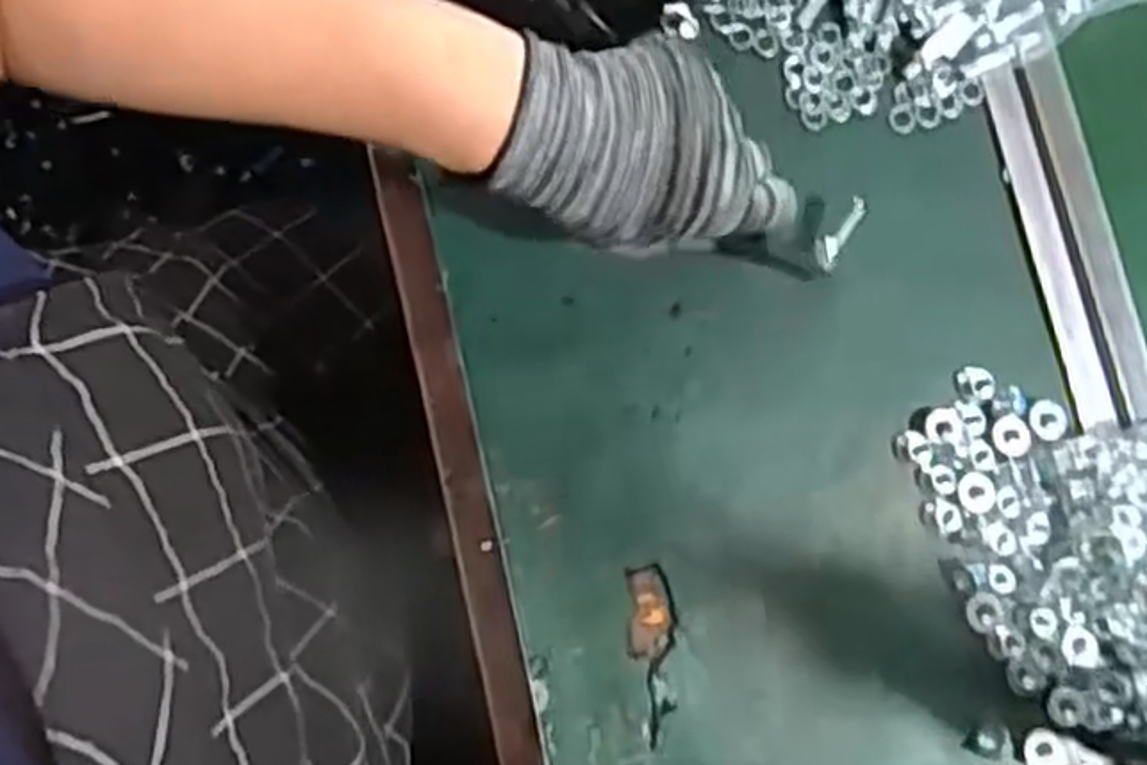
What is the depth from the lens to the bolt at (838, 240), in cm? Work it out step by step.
Edges: (861, 197), (819, 268)
True size parallel to the image plane ≈ 3.6 cm
Size in the image = √((861 − 819)² + (268 − 197)²) = 82 px
Focal length ≈ 1110 px
Distance = focal length × true size / size in the image = 1110 × 3.6 / 82 = 48.7 cm
